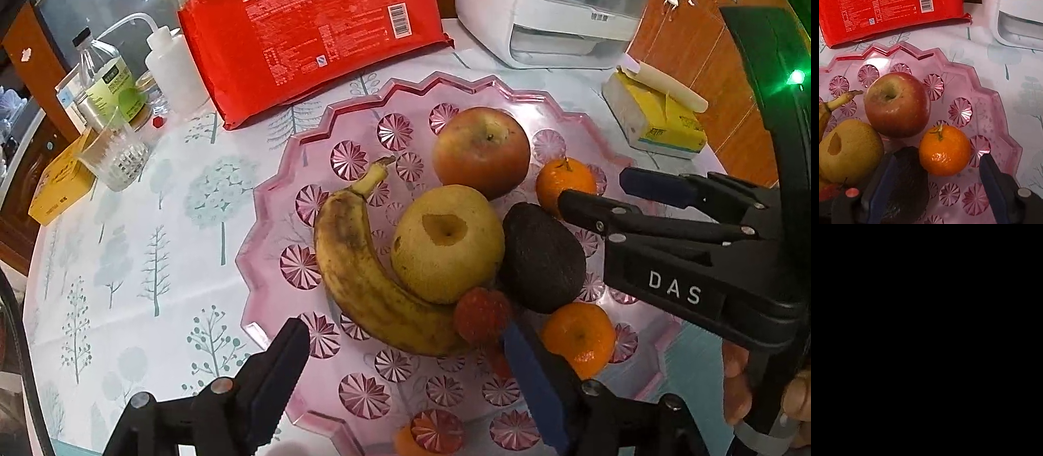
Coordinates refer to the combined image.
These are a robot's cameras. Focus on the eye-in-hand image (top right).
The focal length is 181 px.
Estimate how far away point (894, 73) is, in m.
0.168
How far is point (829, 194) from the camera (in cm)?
12.4
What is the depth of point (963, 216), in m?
0.131
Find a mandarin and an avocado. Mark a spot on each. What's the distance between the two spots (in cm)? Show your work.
Mandarin: at (943, 150), depth ≈ 13.9 cm
Avocado: at (906, 190), depth ≈ 13.1 cm
Difference in the image plane ≈ 4.3 cm
Depth difference = 13.9 − 13.1 = 0.8 cm
Distance = √(difference in the image plane² + depth difference²) = √(4.3² + 0.8²) = 4.4 cm
